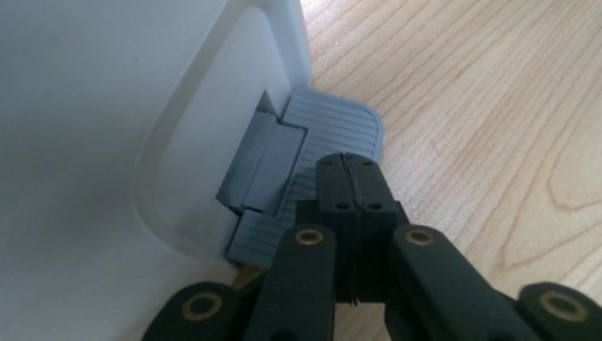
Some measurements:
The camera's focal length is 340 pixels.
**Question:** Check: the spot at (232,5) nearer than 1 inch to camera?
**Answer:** no

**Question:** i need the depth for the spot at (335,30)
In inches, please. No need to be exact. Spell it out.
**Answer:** six inches

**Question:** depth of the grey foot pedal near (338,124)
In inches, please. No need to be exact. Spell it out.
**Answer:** five inches

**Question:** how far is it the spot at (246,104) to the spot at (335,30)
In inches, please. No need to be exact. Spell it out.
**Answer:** three inches

